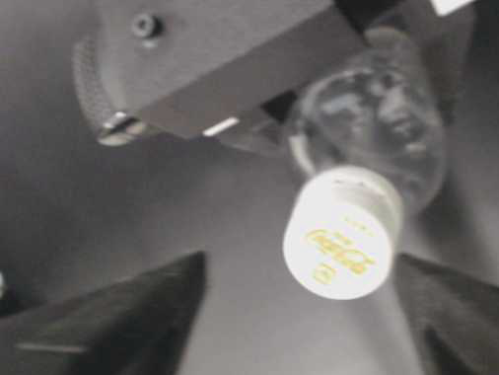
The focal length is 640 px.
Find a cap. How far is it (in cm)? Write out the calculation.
Location: (344, 232)
Edge pixels: (325, 297), (362, 168)
Span in pixels = sqrt((362 - 325)**2 + (297 - 168)**2) = 134 px
True span ~ 3.8 cm
Distance from the camera = focal length * true span / span in pixels = 640 * 3.8 / 134 = 18.1 cm
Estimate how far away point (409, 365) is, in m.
0.43
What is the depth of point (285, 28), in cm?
14.2
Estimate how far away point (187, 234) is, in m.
0.42
